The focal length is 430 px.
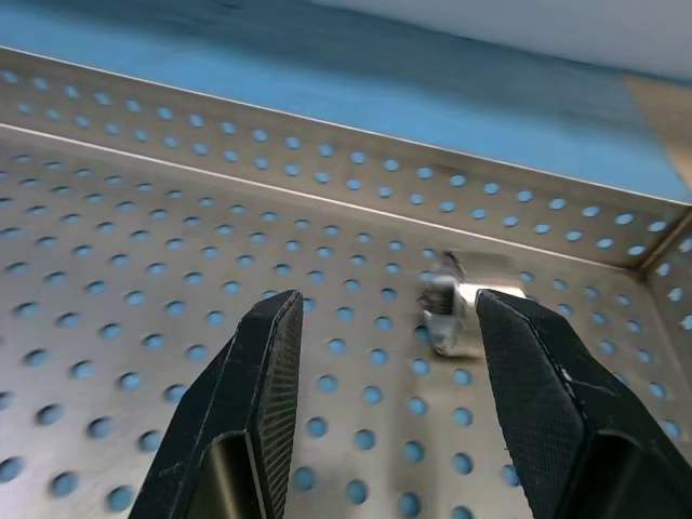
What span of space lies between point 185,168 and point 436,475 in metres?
0.17

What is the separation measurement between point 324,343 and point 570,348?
0.09m

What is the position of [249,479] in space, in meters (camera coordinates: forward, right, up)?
(0.061, -0.013, -0.032)

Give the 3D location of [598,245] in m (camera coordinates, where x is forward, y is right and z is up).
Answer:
(0.200, 0.122, 0.007)

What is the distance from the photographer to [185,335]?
142 mm

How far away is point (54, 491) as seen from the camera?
0.350ft

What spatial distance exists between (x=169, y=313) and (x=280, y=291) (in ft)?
0.13

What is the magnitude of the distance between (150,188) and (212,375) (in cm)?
14.6

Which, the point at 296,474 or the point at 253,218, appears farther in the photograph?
the point at 253,218

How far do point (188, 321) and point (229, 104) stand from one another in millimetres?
101

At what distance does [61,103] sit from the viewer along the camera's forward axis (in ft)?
0.65

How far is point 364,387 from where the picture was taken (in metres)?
0.14

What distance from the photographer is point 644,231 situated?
193 millimetres

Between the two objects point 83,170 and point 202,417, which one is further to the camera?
point 83,170

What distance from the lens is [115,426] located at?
0.12 m

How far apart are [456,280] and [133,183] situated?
0.15 m

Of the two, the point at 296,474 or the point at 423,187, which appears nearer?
the point at 296,474

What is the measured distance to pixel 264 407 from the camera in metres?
0.07

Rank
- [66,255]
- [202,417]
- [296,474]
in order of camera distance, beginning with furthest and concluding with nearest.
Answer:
1. [66,255]
2. [296,474]
3. [202,417]

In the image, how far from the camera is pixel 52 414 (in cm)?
11.9

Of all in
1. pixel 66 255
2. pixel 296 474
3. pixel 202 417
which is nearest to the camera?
pixel 202 417

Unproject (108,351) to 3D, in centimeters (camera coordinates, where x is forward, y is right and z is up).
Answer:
(13.4, -7.4, -2.9)

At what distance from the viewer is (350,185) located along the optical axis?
19.8cm
